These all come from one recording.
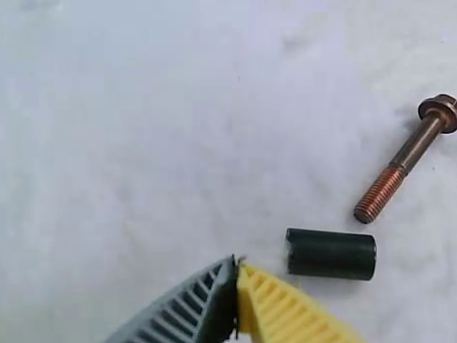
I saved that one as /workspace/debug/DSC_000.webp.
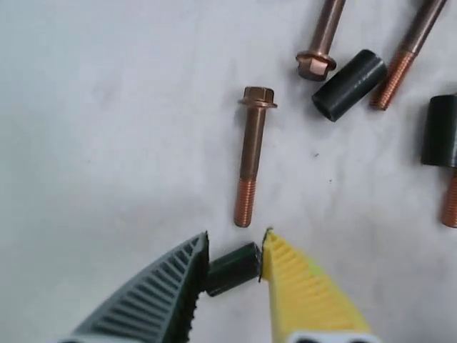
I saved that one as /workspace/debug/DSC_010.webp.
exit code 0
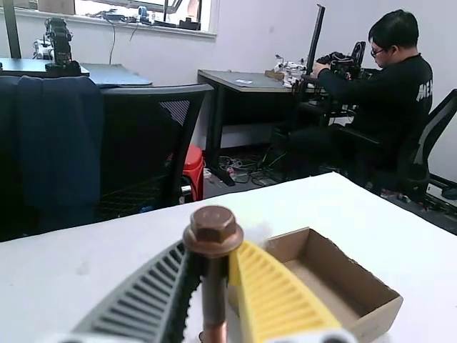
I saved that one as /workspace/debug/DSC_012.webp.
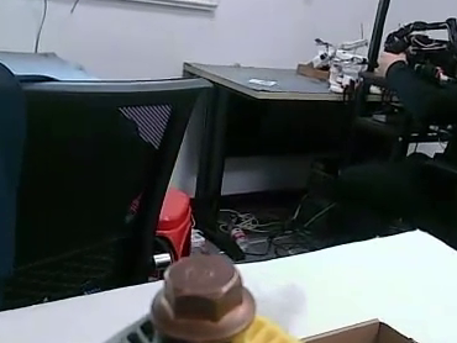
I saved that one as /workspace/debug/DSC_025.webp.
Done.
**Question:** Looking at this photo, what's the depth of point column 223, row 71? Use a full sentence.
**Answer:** Seen from the camera, point column 223, row 71 lies at a depth of 198.7 centimeters.

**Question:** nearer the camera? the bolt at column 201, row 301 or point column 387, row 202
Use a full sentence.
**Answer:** Between the bolt at column 201, row 301 and point column 387, row 202, the one that comes first in depth is the bolt at column 201, row 301.

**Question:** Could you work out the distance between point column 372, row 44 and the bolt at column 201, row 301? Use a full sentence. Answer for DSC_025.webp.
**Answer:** The estimated distance from the bolt at column 201, row 301 to point column 372, row 44 is 195.0 centimeters.

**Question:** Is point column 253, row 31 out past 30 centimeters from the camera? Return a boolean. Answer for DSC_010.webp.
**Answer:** false

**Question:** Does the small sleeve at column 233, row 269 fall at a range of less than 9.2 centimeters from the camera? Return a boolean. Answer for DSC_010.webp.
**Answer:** false

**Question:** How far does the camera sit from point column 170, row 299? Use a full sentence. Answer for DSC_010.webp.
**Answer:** The range from the camera to point column 170, row 299 is 8.8 centimeters.

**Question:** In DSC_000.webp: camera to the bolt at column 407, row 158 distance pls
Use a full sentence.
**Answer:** The picture puts the bolt at column 407, row 158 at a depth of 19.0 centimeters.

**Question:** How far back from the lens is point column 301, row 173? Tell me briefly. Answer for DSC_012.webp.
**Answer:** Point column 301, row 173 is at a depth of 179.6 centimeters.

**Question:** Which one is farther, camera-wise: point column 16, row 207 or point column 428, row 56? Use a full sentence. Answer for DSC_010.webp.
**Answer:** Depth comparison of point column 16, row 207 and point column 428, row 56: the farther is point column 16, row 207.

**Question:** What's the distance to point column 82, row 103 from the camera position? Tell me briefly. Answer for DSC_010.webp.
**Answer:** Point column 82, row 103 sits 18.1 centimeters from the camera.

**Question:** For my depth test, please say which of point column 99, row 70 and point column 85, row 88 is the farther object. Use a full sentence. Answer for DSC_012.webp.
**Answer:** When point column 99, row 70 and point column 85, row 88 are compared by camera distance, the farther is point column 99, row 70.

